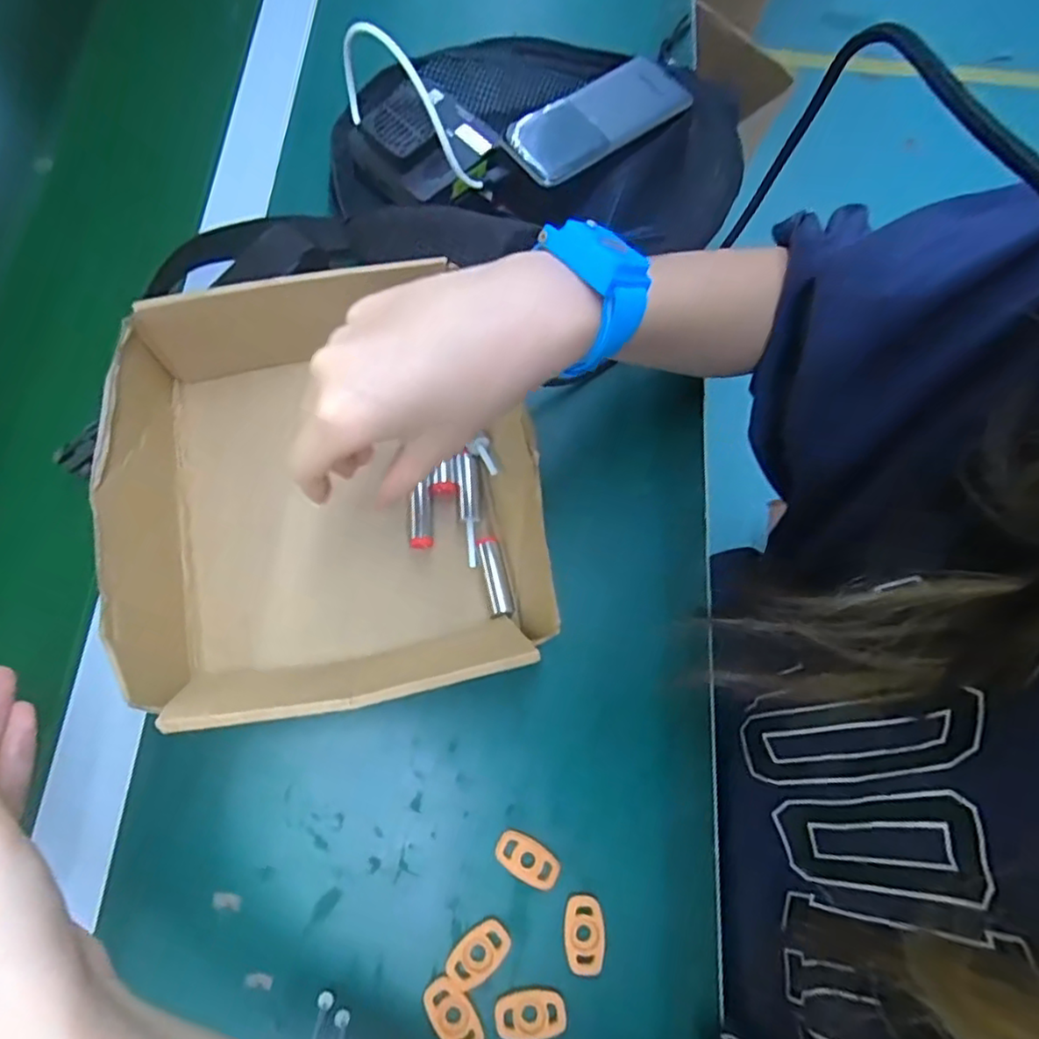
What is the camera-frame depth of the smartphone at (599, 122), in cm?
41.1
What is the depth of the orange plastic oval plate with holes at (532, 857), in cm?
31.5
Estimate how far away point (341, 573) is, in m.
0.297
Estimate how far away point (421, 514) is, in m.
0.363
